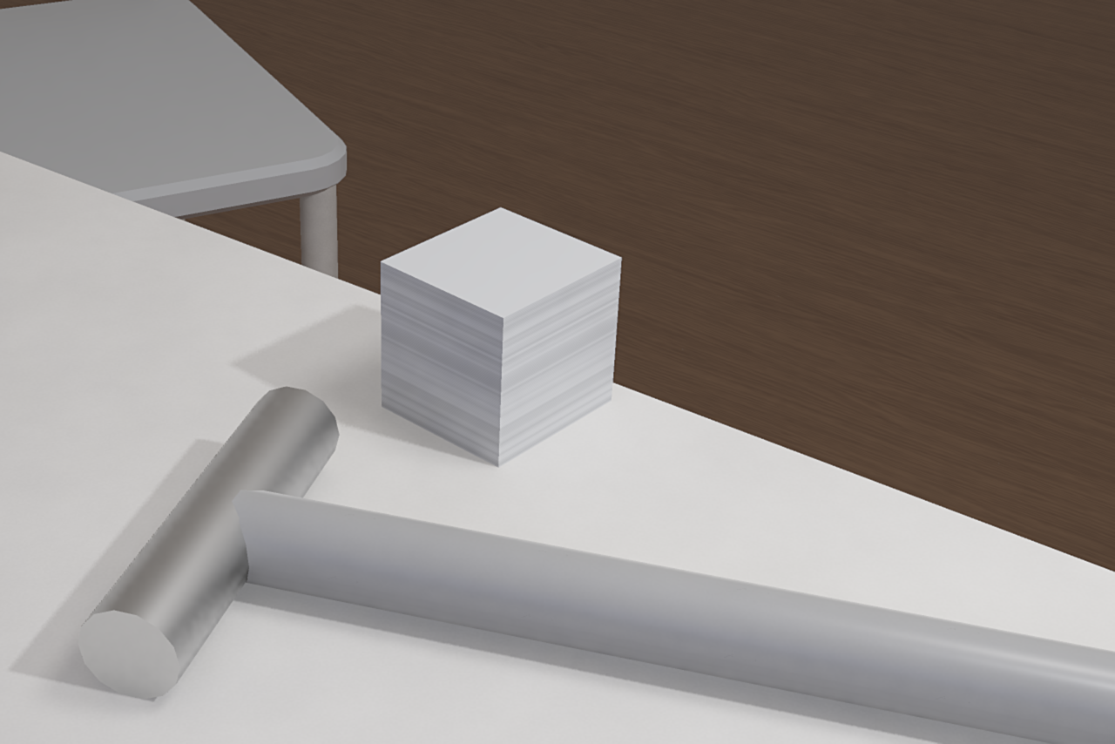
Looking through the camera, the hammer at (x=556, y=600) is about 45cm away.
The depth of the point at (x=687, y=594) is 45cm.
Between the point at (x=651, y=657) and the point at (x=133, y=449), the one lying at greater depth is the point at (x=133, y=449).
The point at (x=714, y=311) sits 212cm from the camera.
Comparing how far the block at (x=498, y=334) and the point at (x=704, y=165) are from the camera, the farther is the point at (x=704, y=165).
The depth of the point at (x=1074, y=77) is 285cm.
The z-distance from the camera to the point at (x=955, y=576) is 50cm.
